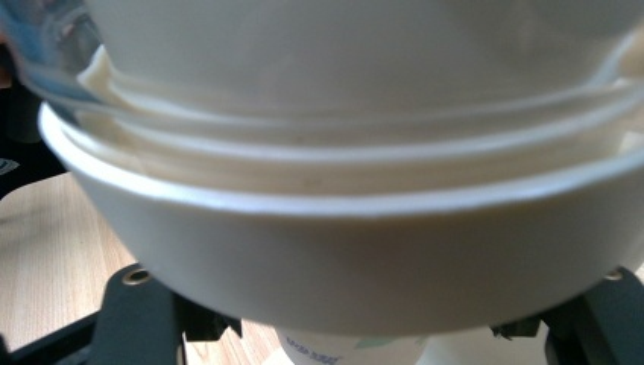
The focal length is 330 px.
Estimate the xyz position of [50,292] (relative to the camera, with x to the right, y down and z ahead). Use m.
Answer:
(-0.206, 0.084, 0.250)

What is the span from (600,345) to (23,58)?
1.065 feet

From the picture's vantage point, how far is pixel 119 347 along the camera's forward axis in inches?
2.08

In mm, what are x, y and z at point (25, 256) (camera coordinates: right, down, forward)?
(-256, 64, 284)

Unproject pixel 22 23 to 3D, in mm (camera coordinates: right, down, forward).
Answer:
(-202, -107, 222)

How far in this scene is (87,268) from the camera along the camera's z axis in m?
0.267

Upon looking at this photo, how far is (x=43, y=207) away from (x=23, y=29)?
0.637 feet

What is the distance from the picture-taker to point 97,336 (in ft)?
0.179

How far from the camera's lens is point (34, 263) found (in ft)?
0.903

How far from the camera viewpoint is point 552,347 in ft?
0.228

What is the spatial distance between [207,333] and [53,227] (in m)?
0.327

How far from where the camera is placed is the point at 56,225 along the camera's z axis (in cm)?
31.3

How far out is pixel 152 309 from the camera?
0.061 meters

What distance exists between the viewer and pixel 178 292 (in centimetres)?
6.8

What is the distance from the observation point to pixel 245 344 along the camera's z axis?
20.8cm

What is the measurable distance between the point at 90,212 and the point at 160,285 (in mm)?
328
